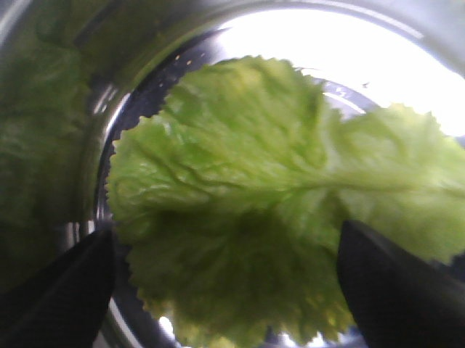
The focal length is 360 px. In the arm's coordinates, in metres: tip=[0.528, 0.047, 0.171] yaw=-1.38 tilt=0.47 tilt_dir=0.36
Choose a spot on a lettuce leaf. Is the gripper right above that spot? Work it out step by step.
Lettuce leaf: pixel (240, 210)
Where the gripper would land: (225, 246)
Offset right in the picture ≈ 0.005 m
Offset up in the picture ≈ 0.012 m
Picture right, in the arm's axes = (cos(yaw), sin(yaw)) = (cos(-1.38), sin(-1.38)) = (0.190, -0.982)
Picture up, in the arm's axes = (-sin(yaw), cos(yaw)) = (0.982, 0.190)
Move = offset right · picture right + offset up · picture up = 0.005 · (0.190, -0.982) + 0.012 · (0.982, 0.190) = (0.013, -0.003) m
Goal = tip + move = (0.528, 0.047) + (0.013, -0.003) = (0.541, 0.044) m
Length of the move = √(0.013² + (-0.003)²) = 0.013 m
Lined up (within 0.02 m)? 0.013 < 0.02, so yes
